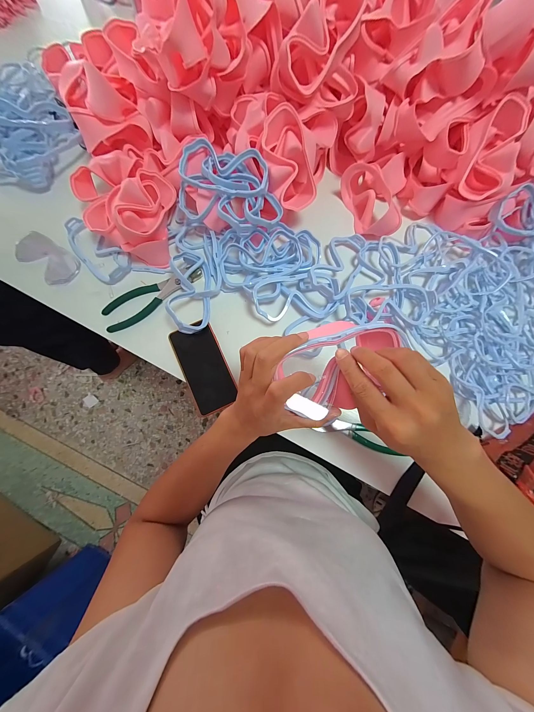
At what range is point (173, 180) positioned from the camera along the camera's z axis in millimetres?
468

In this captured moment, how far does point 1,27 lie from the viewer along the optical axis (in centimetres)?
61.1

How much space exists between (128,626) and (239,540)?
97mm

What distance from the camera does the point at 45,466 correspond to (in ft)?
3.811

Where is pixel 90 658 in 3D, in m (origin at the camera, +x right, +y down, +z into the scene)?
(-0.119, 0.204, 0.165)

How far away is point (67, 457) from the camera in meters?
1.156

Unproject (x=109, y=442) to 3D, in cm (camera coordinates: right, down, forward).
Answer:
(-76.6, 42.0, 118.4)

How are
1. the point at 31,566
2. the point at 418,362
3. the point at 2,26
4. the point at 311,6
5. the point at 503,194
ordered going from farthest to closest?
the point at 31,566 > the point at 2,26 > the point at 503,194 > the point at 311,6 > the point at 418,362

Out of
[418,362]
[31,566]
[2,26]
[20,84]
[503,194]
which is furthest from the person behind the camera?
[31,566]

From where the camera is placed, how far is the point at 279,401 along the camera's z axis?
0.672 ft

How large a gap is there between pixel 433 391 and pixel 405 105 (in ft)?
1.754

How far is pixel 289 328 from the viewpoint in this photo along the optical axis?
0.453 m

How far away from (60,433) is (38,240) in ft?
3.563

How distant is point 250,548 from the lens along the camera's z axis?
0.229 meters

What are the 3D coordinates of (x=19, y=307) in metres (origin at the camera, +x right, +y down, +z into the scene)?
(-0.730, -0.144, 0.720)

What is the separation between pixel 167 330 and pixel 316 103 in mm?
483

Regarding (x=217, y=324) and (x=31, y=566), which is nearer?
(x=217, y=324)

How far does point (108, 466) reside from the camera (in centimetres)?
115.9

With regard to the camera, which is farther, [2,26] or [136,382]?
[136,382]

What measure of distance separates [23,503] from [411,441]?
1.655 m

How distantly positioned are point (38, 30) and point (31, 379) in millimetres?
1272

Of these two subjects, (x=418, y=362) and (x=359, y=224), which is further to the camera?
(x=359, y=224)

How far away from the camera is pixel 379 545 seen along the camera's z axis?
0.269 meters
